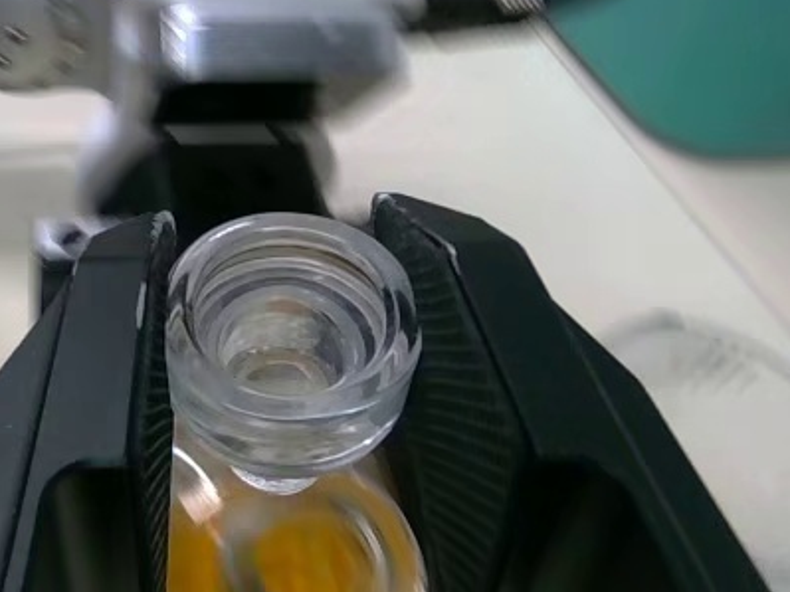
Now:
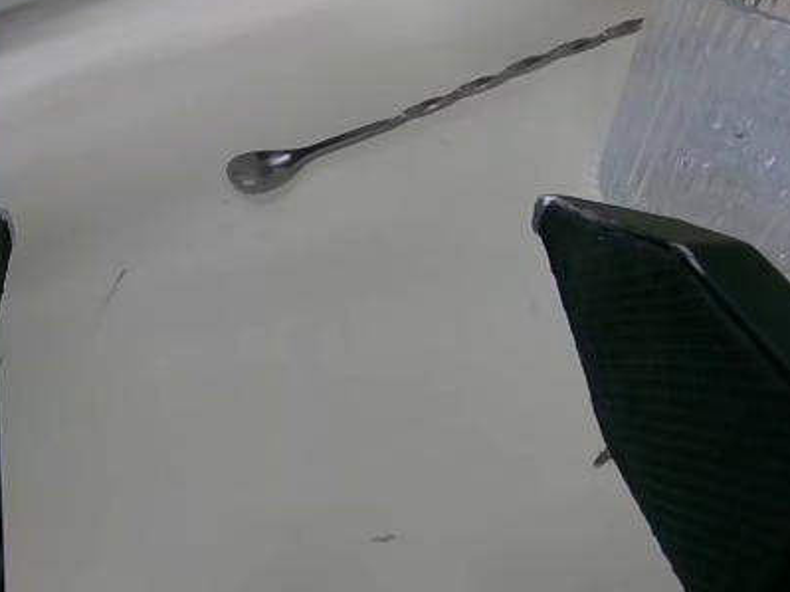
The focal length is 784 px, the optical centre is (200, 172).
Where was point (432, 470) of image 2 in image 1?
out of view
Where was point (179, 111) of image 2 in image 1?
hidden
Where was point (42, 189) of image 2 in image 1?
out of view
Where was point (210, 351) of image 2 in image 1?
out of view
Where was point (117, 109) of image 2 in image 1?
out of view
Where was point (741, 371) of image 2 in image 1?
on the gripper
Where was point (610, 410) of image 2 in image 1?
on the gripper
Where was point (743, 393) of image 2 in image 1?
on the gripper
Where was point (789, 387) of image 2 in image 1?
on the gripper
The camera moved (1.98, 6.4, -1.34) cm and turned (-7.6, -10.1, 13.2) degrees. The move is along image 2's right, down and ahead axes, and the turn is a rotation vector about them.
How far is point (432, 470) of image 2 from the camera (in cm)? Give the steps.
Match in image 1: out of view, so can't triangulate
Estimated depth ≈ 20.6 cm
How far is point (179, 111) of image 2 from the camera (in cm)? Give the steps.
Match in image 1: hidden, so can't triangulate
Estimated depth ≈ 30.7 cm
